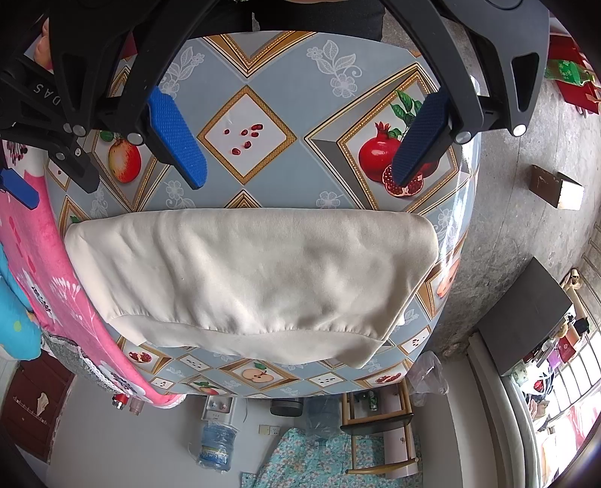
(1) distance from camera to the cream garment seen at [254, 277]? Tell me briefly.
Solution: The camera is 24.6 centimeters from the cream garment seen at [254, 277].
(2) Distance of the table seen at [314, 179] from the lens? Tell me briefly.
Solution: I'd say 20.9 centimeters.
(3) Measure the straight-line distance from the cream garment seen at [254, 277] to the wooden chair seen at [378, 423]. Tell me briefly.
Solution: 124.5 centimeters
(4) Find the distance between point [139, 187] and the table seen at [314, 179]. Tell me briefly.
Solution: Somewhere around 19.8 centimeters.
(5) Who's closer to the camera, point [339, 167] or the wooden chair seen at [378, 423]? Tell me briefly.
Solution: Pretty sure it's point [339, 167].
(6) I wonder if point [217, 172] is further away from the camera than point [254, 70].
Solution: yes
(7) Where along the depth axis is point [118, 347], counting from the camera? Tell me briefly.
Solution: 42.0 centimeters or so.
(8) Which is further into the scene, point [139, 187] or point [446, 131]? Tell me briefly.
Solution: It's point [139, 187].
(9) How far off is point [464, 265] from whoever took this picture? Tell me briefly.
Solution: Roughly 83.5 centimeters from the viewpoint.
